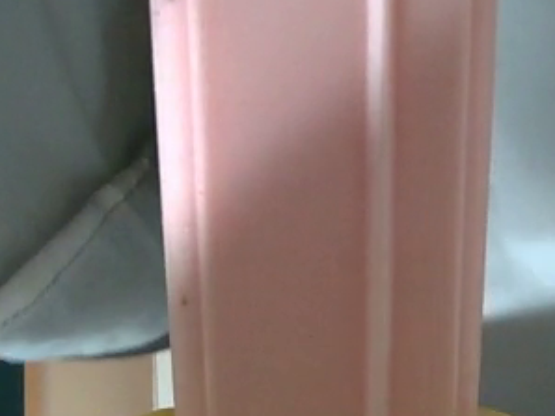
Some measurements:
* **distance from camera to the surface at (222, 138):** 6.7cm.
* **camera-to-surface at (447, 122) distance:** 6.6cm.
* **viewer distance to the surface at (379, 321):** 6.9cm.
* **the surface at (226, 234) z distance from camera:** 6.8cm.
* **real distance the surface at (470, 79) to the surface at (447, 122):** 0.4cm.
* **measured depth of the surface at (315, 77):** 6.5cm.
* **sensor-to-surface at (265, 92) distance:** 6.6cm.
